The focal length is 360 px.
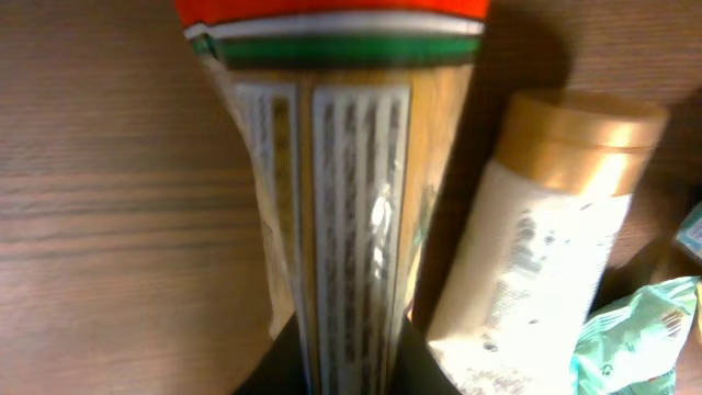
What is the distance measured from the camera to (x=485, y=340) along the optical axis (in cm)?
16.2

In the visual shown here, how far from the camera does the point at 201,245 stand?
156mm

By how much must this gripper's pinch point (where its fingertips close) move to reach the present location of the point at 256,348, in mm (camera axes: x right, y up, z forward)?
(-50, -48, 97)

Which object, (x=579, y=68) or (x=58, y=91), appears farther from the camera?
(x=579, y=68)

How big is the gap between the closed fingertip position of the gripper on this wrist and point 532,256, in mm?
80

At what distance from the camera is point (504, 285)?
144 mm

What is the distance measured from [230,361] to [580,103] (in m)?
0.204

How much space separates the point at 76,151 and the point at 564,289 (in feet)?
0.621

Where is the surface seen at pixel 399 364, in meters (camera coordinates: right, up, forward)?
(0.009, -0.031, 0.064)

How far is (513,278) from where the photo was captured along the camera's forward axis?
0.141 meters

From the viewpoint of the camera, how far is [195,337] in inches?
7.13

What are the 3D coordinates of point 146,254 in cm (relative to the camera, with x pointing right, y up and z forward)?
(-8.7, -2.5, 15.4)

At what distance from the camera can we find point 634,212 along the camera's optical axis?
0.628 feet

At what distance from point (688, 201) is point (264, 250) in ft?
0.750

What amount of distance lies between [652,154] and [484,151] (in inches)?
3.59

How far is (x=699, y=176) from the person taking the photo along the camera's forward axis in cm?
18.7

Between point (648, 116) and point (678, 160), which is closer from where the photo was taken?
point (648, 116)

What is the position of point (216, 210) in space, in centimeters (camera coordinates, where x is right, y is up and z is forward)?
(-5.5, -0.6, 14.9)

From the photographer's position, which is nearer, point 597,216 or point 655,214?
point 597,216

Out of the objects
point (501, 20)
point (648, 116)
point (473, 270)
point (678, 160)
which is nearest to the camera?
point (648, 116)

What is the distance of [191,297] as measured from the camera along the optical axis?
169 millimetres

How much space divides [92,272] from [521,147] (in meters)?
0.182

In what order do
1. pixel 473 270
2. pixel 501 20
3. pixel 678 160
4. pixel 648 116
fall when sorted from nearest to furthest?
pixel 648 116
pixel 501 20
pixel 473 270
pixel 678 160

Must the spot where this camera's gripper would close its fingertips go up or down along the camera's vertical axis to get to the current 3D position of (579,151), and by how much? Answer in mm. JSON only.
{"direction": "up", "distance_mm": 49}

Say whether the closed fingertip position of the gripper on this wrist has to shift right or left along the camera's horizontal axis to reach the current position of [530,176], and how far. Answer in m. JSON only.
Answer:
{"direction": "right", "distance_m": 0.064}

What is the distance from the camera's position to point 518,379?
0.168 m

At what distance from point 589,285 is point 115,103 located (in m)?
0.187
